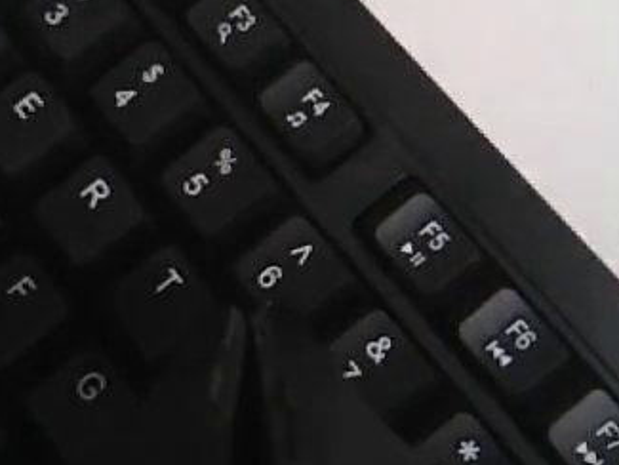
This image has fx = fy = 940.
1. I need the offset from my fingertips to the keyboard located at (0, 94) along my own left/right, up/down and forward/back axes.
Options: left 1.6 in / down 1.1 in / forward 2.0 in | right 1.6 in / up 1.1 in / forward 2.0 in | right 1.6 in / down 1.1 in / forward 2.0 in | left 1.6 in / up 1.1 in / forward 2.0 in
left 1.6 in / up 1.1 in / forward 2.0 in
